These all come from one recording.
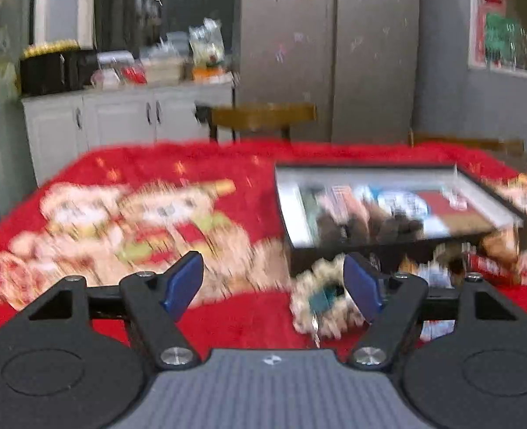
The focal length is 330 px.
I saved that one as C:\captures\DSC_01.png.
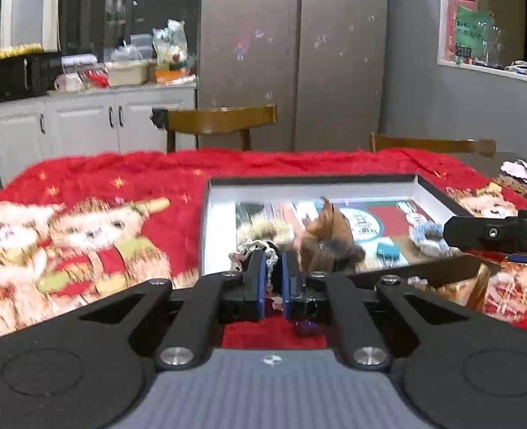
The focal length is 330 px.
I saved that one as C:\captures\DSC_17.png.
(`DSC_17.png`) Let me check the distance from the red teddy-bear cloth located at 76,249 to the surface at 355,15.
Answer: A straight line from the red teddy-bear cloth located at 76,249 to the surface at 355,15 would be 153.4 centimetres long.
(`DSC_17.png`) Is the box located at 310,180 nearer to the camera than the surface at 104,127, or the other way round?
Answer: Looking at the surface at 104,127 and the box located at 310,180, what sits nearer the lens is the box located at 310,180.
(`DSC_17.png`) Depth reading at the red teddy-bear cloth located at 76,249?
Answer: The image puts the red teddy-bear cloth located at 76,249 at a depth of 33.9 centimetres.
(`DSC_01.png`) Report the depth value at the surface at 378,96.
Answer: The camera's distance to the surface at 378,96 comes out to 149.9 centimetres.
